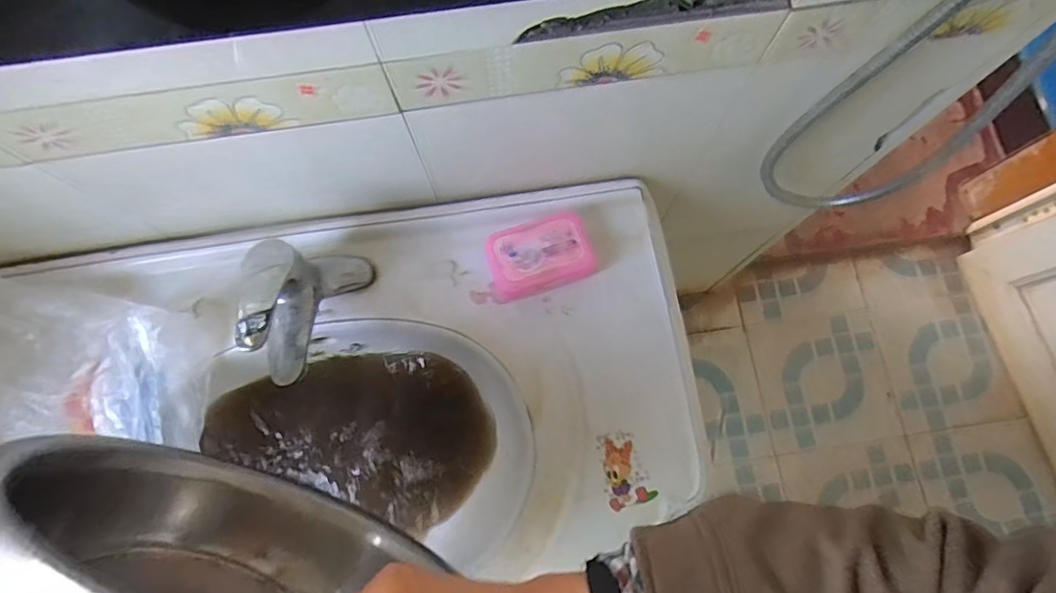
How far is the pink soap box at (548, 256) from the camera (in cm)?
59.3
